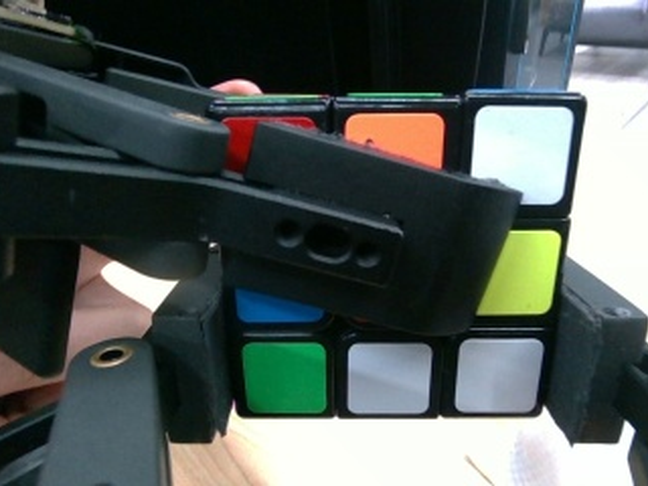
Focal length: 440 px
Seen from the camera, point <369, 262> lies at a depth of 56 millimetres.
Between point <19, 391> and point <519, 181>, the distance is 118 millimetres.
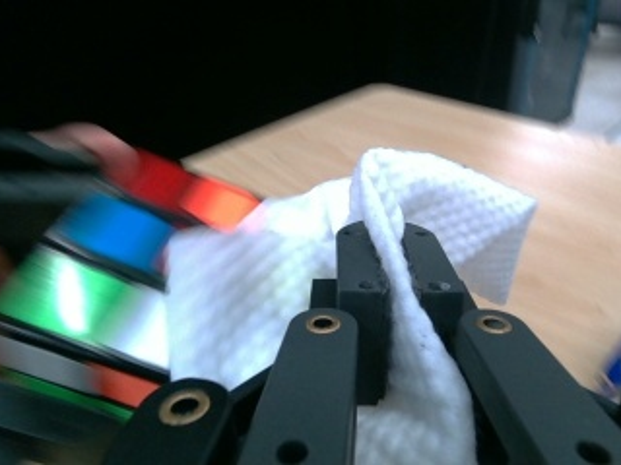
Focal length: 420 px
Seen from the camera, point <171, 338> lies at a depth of 108 millimetres.
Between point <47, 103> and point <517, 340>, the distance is 1052 millimetres.
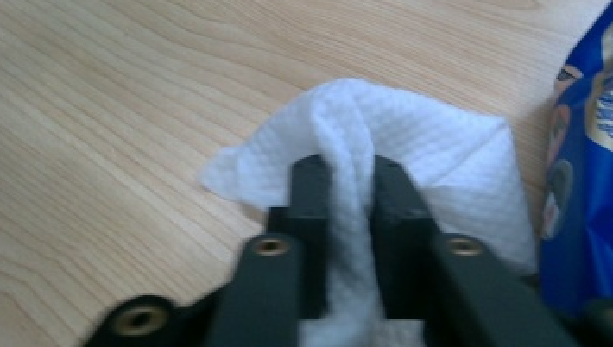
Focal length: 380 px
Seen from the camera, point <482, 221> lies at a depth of 94 millimetres.
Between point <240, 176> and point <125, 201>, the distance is 43 millimetres.
